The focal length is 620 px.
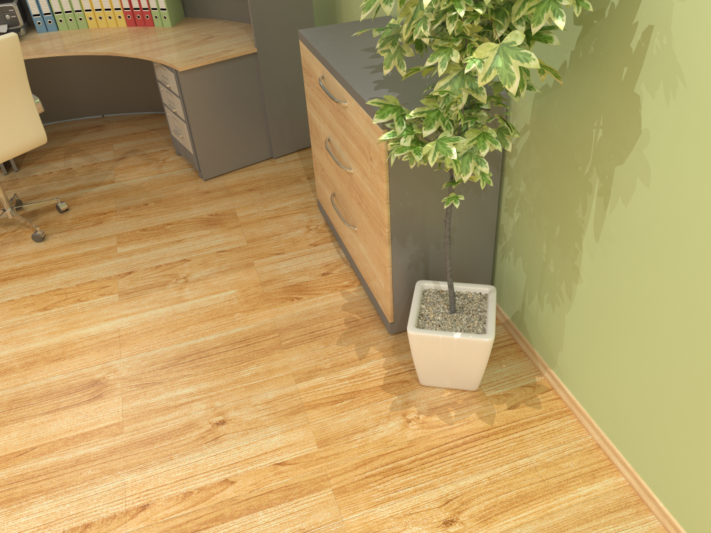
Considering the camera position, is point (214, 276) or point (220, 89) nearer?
point (214, 276)

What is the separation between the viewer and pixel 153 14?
3999 mm

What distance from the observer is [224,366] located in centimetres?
251

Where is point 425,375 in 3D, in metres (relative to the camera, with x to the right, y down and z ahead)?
(0.26, 0.41, 2.30)

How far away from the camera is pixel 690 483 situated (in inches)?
67.5

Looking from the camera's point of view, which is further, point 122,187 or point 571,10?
point 122,187

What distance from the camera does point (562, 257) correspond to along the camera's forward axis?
81.3 inches

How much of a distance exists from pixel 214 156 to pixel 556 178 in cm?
235

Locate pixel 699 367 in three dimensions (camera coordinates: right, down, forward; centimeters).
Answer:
(88, 26, 157)

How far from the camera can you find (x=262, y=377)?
245 cm

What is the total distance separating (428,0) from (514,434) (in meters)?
1.50

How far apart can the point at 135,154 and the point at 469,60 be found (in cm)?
326

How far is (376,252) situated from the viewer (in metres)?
2.47

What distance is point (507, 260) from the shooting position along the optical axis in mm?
2454

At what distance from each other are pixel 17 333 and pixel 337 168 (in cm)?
161

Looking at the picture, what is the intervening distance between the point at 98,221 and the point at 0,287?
0.64 metres

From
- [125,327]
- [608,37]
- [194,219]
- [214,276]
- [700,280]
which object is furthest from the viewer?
[194,219]

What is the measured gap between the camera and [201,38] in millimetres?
3770

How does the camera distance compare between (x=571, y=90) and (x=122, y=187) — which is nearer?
(x=571, y=90)

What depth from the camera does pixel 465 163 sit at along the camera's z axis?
67.4 inches

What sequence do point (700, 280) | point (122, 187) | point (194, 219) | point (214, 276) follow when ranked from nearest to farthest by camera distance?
point (700, 280)
point (214, 276)
point (194, 219)
point (122, 187)

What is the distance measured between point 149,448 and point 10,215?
1.93 metres

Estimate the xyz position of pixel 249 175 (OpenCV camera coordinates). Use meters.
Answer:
(-0.66, -0.56, 3.81)
